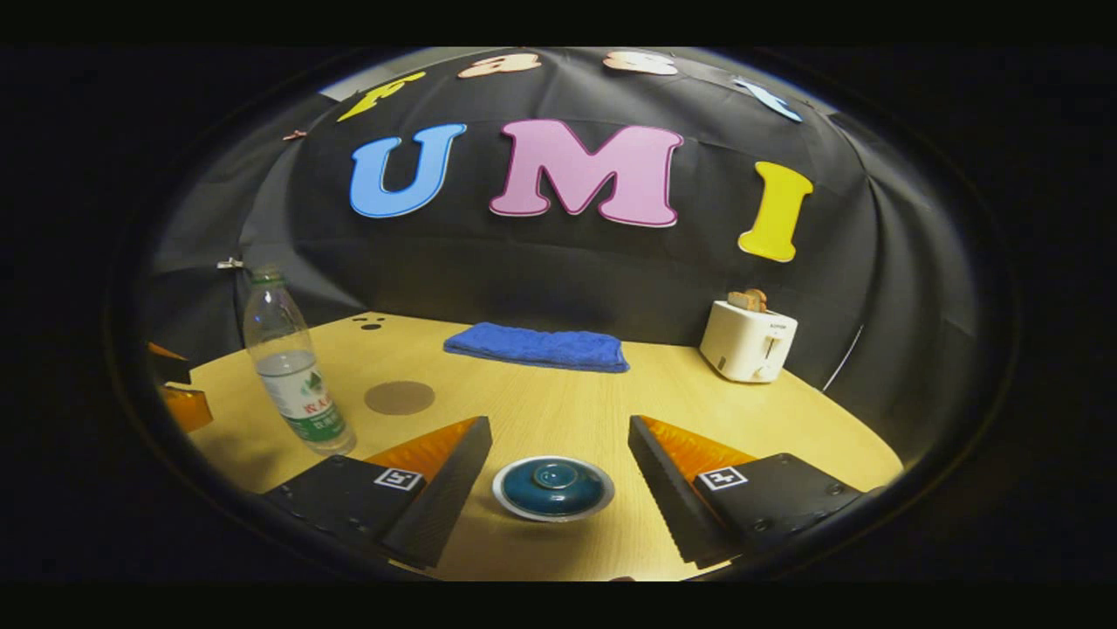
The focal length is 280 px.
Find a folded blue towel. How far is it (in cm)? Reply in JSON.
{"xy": [536, 347], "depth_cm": 54.6}
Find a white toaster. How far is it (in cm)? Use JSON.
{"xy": [748, 341], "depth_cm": 43.1}
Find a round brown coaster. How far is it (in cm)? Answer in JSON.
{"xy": [399, 397], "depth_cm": 33.7}
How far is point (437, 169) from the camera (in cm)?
51.9
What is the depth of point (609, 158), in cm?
48.7
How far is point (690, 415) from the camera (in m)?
0.354
